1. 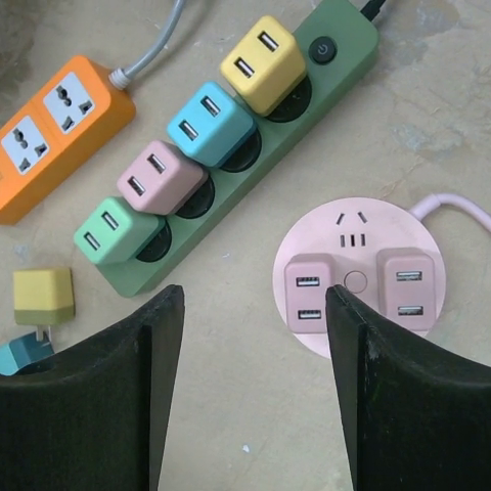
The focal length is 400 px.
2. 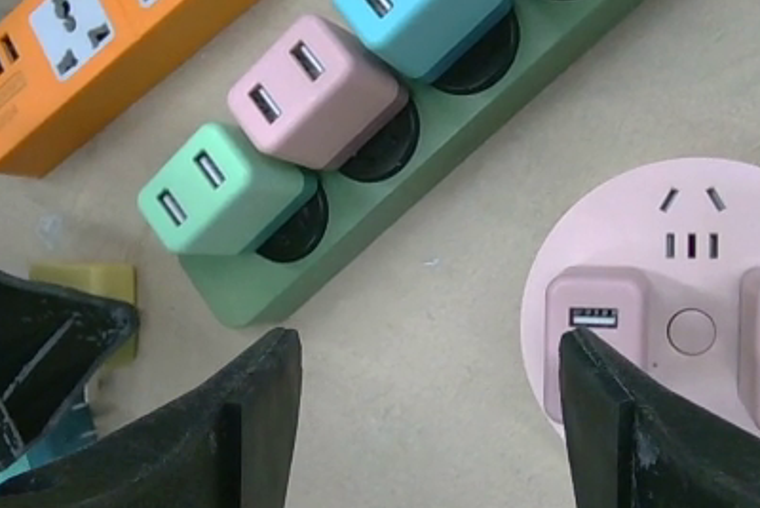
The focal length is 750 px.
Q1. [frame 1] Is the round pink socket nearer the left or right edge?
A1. right

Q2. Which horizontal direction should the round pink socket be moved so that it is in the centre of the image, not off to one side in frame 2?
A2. left

